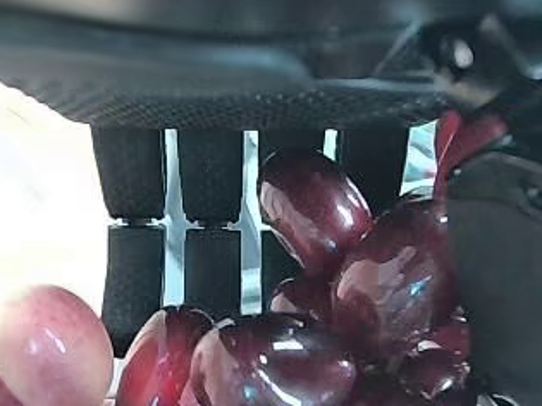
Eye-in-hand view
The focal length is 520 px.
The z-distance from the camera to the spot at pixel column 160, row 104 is 8 centimetres.
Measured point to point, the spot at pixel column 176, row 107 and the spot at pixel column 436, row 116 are 4 centimetres apart.
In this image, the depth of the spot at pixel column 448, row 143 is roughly 8 centimetres.
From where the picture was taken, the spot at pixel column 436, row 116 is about 8 centimetres away.
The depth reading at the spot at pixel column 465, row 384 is 8 centimetres.
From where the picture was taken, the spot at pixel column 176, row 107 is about 8 centimetres away.
